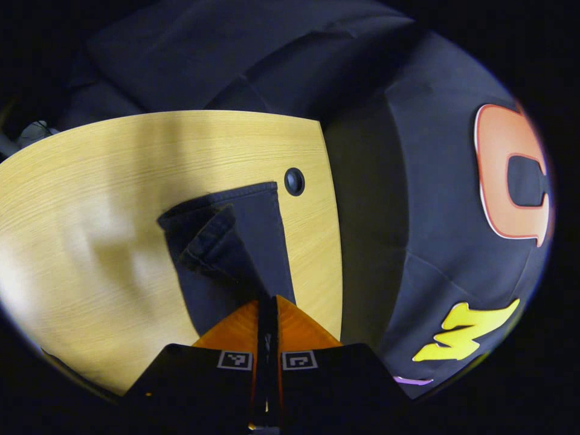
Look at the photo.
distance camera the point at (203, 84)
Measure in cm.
41.3 cm.
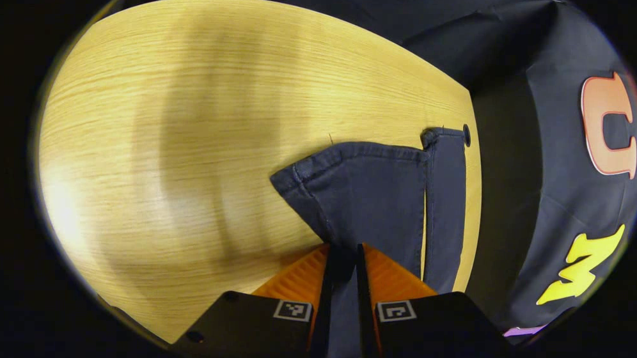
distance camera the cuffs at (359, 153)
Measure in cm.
17.2 cm.
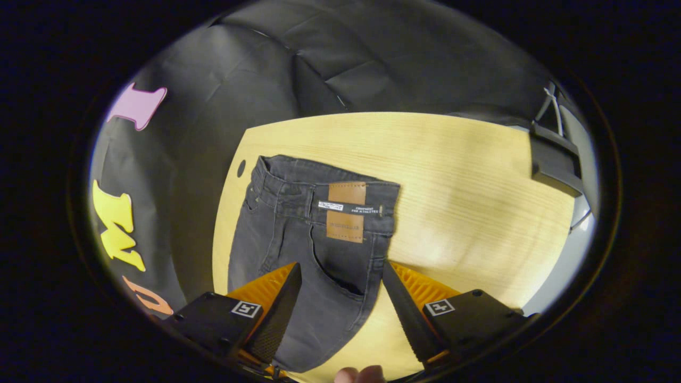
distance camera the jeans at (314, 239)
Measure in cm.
19.8 cm.
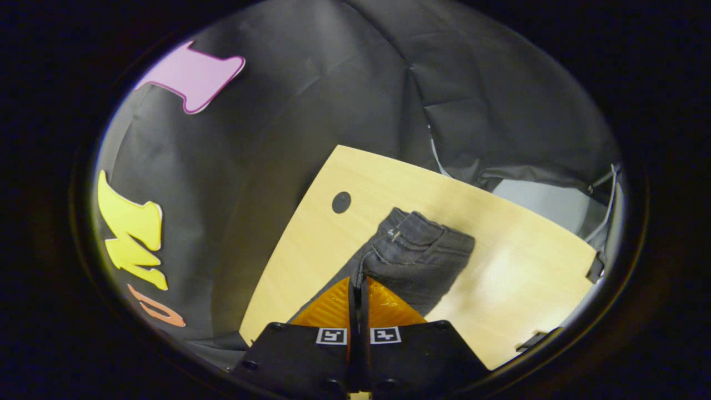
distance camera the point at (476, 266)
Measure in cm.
20.8 cm.
